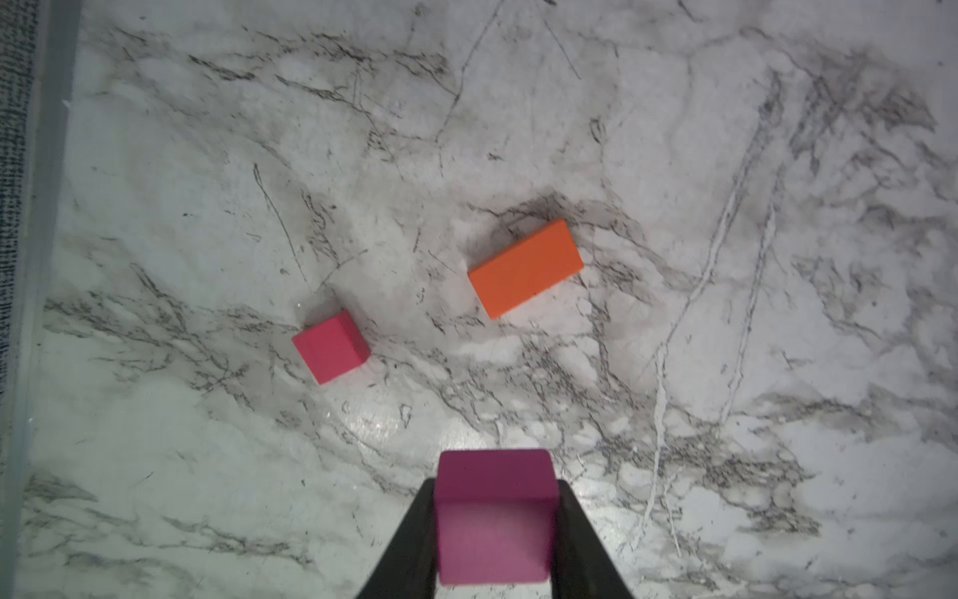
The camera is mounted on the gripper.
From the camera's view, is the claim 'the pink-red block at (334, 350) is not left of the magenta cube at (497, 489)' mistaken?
yes

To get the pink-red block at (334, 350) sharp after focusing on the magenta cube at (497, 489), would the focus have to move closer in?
no

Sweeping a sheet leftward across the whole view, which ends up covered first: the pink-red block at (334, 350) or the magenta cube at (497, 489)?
the magenta cube

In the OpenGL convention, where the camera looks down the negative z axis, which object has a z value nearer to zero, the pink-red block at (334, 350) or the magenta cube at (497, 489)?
the magenta cube

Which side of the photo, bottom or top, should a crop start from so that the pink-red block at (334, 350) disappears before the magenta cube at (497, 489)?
top

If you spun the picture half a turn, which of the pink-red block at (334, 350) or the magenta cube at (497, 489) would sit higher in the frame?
the magenta cube

